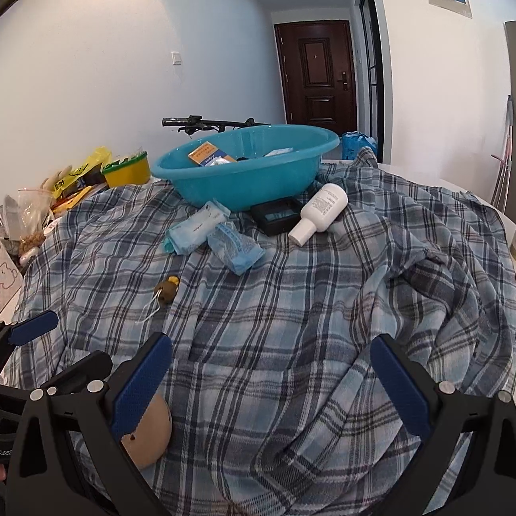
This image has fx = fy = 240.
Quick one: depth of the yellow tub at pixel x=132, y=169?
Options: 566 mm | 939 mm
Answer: 566 mm
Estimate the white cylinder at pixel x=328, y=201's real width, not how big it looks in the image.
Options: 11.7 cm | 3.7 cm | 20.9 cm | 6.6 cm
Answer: 3.7 cm
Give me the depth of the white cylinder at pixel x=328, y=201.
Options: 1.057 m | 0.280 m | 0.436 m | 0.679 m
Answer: 0.280 m
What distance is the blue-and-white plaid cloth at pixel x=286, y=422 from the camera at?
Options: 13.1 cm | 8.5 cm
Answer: 13.1 cm
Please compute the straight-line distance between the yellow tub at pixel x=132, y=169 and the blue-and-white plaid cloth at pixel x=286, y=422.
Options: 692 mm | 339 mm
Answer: 692 mm
